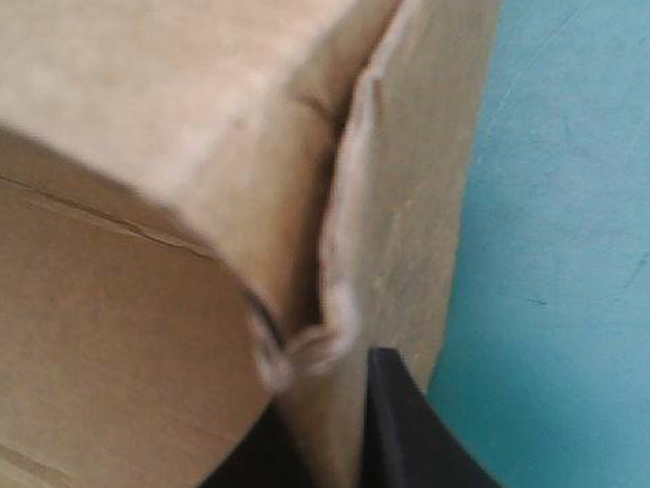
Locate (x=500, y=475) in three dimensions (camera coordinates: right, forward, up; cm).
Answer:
(6.1, 23.6, -8.0)

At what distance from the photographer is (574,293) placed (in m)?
0.237

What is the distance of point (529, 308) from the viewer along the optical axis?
0.788 feet

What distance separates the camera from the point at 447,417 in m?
0.243

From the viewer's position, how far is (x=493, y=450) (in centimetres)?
23.7

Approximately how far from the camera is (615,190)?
239 millimetres

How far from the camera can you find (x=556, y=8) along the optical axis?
255 millimetres

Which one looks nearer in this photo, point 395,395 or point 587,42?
point 395,395

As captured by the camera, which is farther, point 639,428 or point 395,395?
point 639,428

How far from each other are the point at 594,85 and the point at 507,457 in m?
0.138

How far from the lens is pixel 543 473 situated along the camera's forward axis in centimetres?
23.2

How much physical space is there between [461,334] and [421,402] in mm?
151

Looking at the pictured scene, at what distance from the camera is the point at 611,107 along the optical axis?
0.800ft

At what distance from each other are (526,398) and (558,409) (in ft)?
0.035

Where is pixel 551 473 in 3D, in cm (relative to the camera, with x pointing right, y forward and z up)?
(7.7, 23.1, -7.8)

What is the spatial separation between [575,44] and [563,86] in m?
0.017

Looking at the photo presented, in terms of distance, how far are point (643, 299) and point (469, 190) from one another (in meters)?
0.071

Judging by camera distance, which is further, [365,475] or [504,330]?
[504,330]

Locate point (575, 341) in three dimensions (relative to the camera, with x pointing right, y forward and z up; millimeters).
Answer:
(87, 235, -34)

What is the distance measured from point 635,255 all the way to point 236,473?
19.6 centimetres

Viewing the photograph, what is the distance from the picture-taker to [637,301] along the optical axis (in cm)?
23.2
